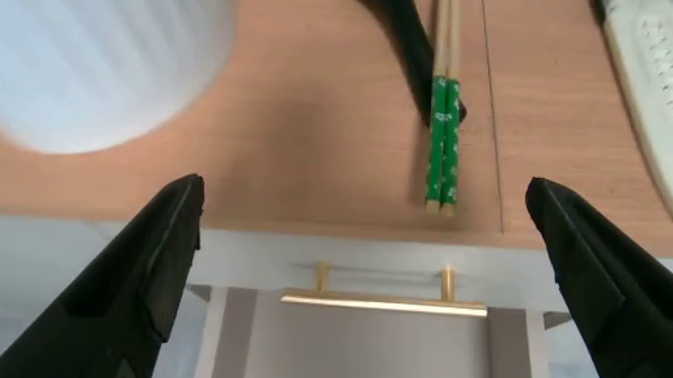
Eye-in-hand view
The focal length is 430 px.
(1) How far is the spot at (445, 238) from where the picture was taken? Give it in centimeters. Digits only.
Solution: 20.7
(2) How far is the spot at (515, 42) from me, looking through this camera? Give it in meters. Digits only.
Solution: 0.273
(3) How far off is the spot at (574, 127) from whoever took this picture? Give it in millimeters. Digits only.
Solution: 237
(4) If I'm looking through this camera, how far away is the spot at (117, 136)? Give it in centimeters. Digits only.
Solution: 23.1
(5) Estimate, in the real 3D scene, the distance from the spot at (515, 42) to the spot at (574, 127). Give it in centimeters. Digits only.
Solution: 7.1
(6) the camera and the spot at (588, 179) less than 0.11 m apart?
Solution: nope
